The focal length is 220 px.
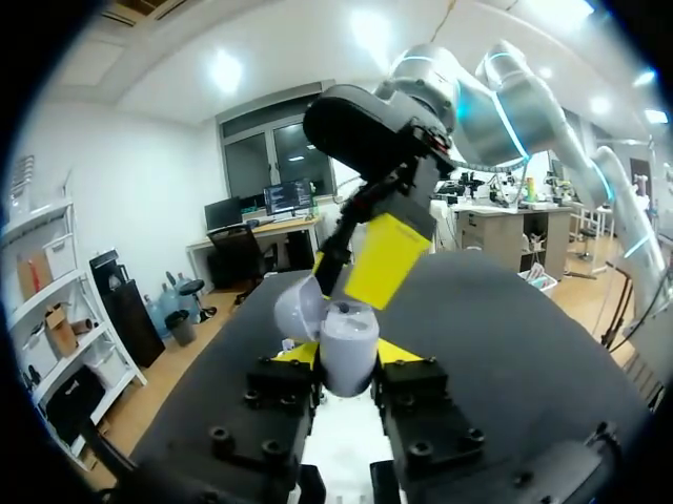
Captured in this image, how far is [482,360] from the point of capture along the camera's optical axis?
0.227m

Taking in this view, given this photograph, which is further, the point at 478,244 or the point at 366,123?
the point at 478,244

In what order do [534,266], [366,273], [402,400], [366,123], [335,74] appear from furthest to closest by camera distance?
[335,74]
[534,266]
[366,123]
[366,273]
[402,400]

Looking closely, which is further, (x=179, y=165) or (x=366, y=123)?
(x=179, y=165)

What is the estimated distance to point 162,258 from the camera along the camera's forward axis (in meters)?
1.782

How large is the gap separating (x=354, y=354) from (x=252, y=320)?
0.409 metres

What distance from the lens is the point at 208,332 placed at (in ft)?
5.420

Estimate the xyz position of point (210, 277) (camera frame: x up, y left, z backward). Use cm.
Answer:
(-28.8, 185.3, -261.3)

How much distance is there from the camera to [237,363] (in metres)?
0.295

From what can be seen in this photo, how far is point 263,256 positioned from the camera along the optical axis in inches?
71.37

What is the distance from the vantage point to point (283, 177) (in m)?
2.841

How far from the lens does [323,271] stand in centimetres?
18.8

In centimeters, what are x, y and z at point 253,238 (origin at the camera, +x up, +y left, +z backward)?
(14.7, 75.8, -170.3)

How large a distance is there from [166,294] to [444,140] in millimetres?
2442

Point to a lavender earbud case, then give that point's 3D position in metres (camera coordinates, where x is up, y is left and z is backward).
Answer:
(348, 354), at (-0.039, -0.001, -0.082)

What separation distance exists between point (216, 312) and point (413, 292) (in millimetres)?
2246

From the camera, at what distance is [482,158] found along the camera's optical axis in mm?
232

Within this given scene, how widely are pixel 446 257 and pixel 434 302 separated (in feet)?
0.821
